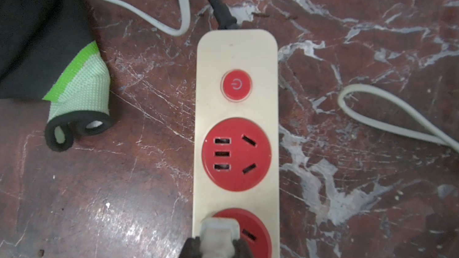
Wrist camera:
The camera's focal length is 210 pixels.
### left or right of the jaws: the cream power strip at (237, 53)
Confirmed: right.

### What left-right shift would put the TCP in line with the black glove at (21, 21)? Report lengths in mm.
Best guess: 131 millimeters to the left.

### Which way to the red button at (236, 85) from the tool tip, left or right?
Right for the red button at (236, 85).

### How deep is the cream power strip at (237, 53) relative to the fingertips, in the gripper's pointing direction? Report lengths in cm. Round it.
About 6 centimeters, forward only.

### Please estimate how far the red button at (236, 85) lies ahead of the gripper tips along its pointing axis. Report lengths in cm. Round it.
5 centimeters along the approach axis.

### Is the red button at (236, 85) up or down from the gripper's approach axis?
It's up.

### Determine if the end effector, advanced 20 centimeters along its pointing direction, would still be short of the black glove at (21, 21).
no

